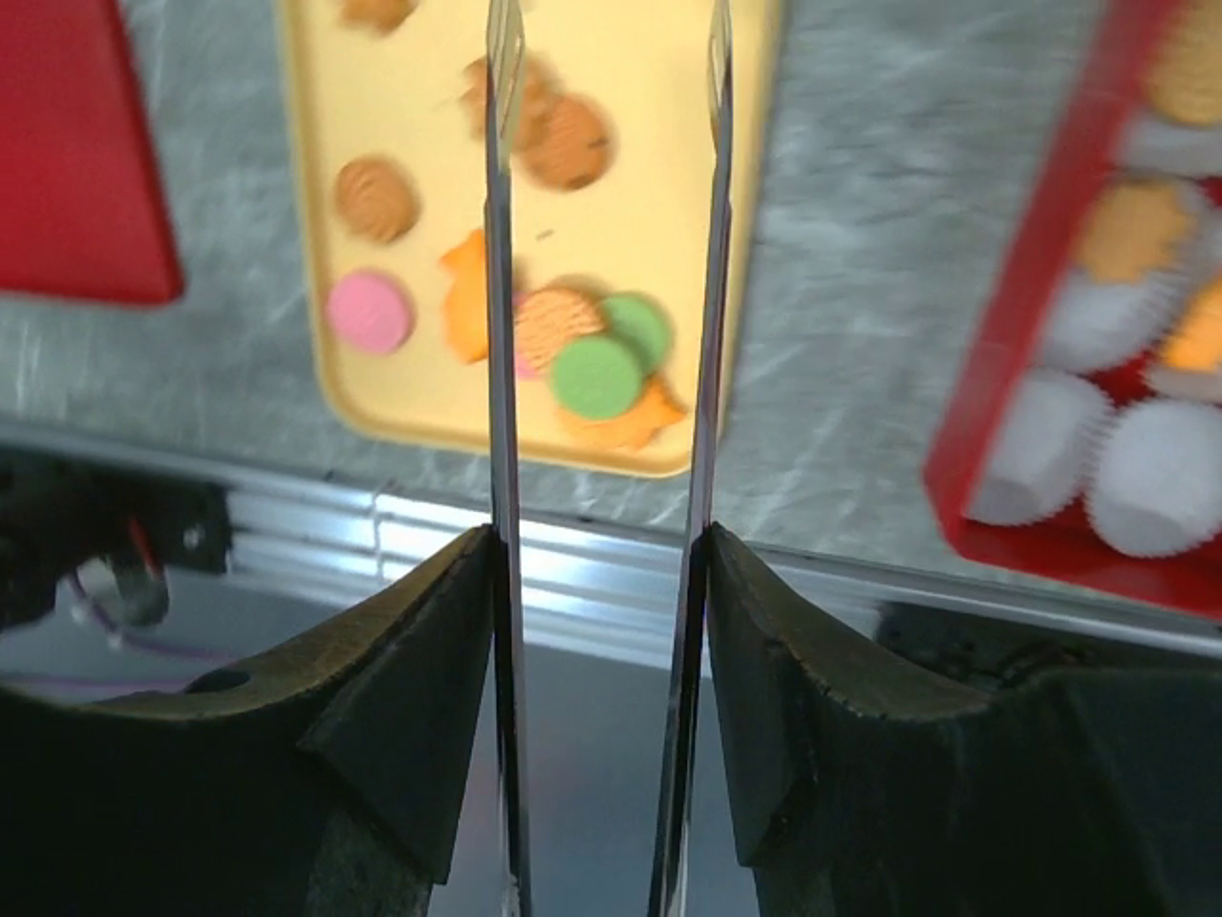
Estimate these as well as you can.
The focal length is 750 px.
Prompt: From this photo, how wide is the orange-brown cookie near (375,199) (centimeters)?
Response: 3.7 cm

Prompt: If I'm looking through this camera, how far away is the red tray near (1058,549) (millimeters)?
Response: 358 mm

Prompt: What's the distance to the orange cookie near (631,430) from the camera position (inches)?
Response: 15.2 in

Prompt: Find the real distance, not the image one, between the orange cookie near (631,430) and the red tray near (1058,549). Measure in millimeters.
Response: 215 mm

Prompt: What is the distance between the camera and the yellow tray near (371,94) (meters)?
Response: 0.355 m

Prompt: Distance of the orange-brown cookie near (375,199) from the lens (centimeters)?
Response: 36.5 cm

